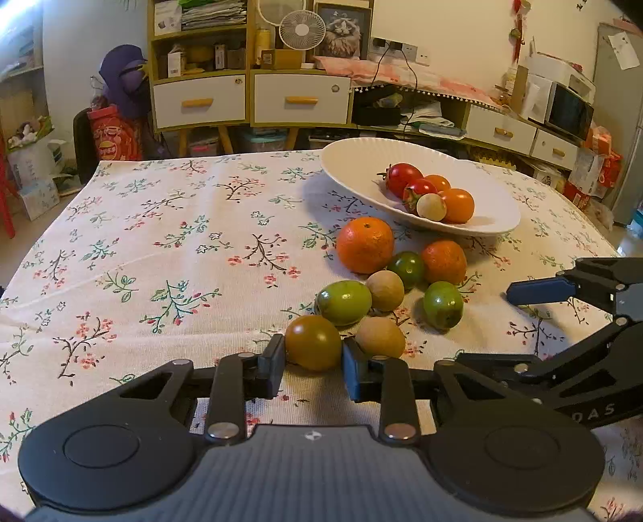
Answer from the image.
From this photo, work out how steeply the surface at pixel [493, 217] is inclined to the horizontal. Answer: roughly 28°
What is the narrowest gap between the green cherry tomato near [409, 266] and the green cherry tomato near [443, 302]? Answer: roughly 1.3 cm
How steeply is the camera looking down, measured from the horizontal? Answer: roughly 41°
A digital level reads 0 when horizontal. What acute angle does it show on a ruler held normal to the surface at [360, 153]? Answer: roughly 60°
